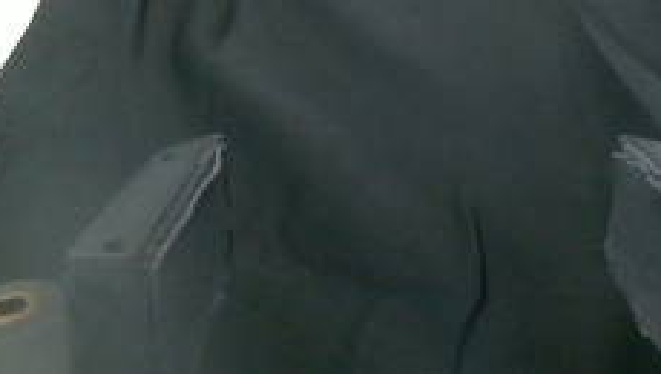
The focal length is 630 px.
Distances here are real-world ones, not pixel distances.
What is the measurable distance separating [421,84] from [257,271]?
0.222ft

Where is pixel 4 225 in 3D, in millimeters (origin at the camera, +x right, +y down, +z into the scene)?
(-75, 9, 148)

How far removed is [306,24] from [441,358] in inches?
4.14

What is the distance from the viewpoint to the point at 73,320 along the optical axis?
6.4cm

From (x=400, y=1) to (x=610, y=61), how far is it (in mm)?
63

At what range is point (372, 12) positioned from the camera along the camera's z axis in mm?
182

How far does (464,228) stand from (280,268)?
0.04 meters

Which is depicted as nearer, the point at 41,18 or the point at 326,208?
the point at 326,208

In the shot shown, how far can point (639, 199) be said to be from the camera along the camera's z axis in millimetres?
86

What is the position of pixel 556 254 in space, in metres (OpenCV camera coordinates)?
(0.049, 0.015, 0.134)

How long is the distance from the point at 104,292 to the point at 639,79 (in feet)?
0.49

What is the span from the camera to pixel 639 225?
0.09 m

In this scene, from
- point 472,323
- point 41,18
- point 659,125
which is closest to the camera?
point 472,323

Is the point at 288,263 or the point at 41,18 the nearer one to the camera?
the point at 288,263

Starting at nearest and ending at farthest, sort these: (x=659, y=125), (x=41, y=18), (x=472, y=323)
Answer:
(x=472, y=323), (x=659, y=125), (x=41, y=18)

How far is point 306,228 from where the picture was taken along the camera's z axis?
14.8cm

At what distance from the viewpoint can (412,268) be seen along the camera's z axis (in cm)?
13.5

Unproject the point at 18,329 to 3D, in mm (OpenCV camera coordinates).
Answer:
(-30, 14, 63)

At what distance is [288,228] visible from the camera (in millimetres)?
149

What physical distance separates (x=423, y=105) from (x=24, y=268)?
0.336 feet

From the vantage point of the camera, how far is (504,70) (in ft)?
0.56

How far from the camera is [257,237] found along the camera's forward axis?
5.88 inches

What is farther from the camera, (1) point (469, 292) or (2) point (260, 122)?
(2) point (260, 122)
